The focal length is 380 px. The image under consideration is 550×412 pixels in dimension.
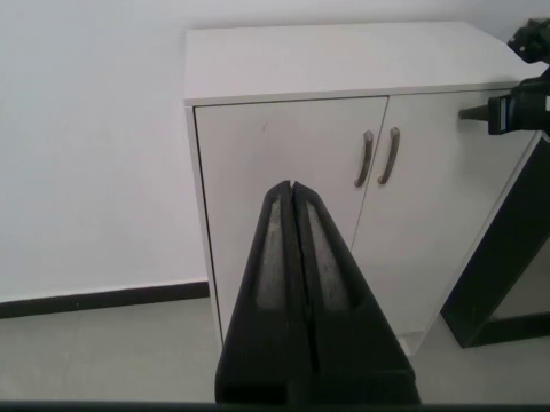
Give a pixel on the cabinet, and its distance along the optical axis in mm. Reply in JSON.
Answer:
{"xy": [285, 159], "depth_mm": 520}

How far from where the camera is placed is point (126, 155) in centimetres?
79.7

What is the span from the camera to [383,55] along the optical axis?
0.568m

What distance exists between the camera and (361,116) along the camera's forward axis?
50.1 centimetres

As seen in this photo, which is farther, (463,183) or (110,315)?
(110,315)

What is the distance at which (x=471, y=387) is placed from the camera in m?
1.032

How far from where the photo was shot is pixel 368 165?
548 millimetres

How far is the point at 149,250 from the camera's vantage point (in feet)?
3.276

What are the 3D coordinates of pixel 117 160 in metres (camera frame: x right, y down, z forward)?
(-0.343, -0.098, 0.802)

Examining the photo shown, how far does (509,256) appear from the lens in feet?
2.803

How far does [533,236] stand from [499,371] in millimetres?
506

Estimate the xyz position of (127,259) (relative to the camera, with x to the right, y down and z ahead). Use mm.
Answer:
(-404, 146, 1008)

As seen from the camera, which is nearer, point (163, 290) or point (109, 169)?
point (109, 169)

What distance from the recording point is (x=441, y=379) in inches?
40.92

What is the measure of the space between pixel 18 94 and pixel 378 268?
2.491 ft

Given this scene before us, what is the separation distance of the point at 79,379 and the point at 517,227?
1136 mm

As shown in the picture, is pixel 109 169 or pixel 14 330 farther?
pixel 14 330

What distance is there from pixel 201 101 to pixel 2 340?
41.20 inches
